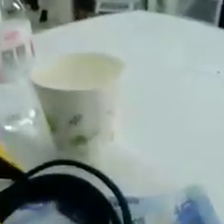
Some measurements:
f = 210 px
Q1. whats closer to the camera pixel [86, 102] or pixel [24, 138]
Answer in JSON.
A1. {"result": "pixel [86, 102]"}

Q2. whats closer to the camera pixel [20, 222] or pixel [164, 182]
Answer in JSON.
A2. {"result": "pixel [20, 222]"}

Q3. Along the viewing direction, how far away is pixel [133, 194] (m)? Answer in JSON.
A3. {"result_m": 0.15}

